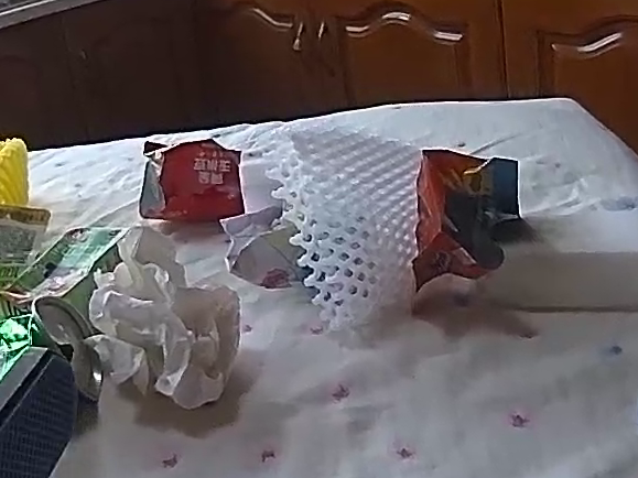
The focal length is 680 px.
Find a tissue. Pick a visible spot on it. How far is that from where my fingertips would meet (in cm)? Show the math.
Where the fingertips would meet: pixel (358, 345), depth ≈ 12.9 cm
Tissue: pixel (164, 334), depth ≈ 26.7 cm
Ahead = object depth - fingertip depth = 26.7 - 12.9 = 13.8 cm
Right of the fingertips ≈ -7.9 cm
Down from the fingertips ≈ 3.6 cm
Distance = √(ahead² + right² + down²) = √(13.8² + (-7.9)² + 3.6²) = 16.3 cm
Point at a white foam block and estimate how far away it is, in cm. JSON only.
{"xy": [574, 259], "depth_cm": 30.3}
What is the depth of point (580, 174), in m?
0.444
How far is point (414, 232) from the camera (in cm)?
32.2
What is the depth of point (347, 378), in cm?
29.1
